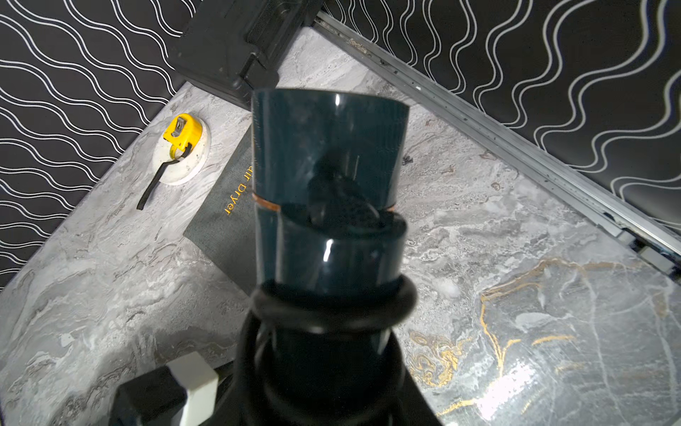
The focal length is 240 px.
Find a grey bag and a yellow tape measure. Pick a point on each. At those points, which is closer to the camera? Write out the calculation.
Grey bag: pixel (221, 229), depth ≈ 35.8 cm
Yellow tape measure: pixel (183, 132), depth ≈ 39.8 cm
Compare the depths: 35.8 < 39.8
Closer: grey bag
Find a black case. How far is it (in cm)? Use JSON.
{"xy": [232, 45], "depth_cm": 36.5}
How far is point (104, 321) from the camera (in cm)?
38.7
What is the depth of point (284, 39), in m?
0.37
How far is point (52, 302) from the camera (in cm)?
43.9
